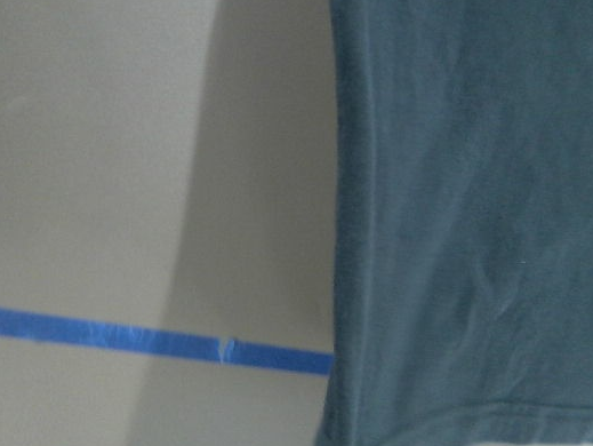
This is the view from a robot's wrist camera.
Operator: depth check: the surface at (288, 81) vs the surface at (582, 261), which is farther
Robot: the surface at (582, 261)
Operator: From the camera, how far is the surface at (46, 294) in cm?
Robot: 19.3 centimeters
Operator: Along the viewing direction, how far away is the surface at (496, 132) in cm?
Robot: 24.7 centimeters
